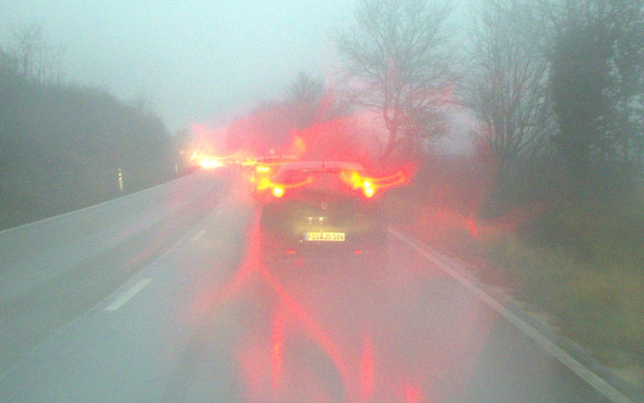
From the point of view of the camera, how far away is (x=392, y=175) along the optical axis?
1787 centimetres

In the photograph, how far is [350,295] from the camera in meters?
17.7

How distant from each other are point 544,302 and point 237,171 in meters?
31.3

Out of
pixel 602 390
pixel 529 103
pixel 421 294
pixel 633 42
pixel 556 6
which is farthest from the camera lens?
pixel 529 103

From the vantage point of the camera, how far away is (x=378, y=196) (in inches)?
703

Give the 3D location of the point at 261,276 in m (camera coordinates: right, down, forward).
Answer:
(-0.73, 0.90, 17.65)

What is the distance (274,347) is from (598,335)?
6369 mm

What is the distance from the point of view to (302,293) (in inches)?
700

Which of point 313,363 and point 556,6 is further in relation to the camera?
point 556,6

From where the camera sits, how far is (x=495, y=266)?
65.5ft

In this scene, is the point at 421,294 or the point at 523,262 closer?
the point at 421,294

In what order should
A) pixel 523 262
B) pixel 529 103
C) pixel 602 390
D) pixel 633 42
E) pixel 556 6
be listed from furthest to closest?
pixel 529 103, pixel 556 6, pixel 633 42, pixel 523 262, pixel 602 390

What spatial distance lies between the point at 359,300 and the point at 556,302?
11.3 ft

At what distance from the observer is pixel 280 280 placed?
58.0 feet

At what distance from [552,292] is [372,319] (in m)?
2.57

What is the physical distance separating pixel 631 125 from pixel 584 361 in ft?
77.3

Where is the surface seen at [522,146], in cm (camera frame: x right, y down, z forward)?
(667, -182, 4849)

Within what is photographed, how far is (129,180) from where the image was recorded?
201 ft

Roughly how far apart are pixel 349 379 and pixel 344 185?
92.9 inches

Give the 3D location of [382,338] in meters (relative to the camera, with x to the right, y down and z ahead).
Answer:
(0.73, 1.66, 17.79)

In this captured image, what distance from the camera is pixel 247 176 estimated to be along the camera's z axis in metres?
46.2

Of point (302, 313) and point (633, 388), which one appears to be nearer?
point (633, 388)

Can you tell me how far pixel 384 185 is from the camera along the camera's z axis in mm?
17880
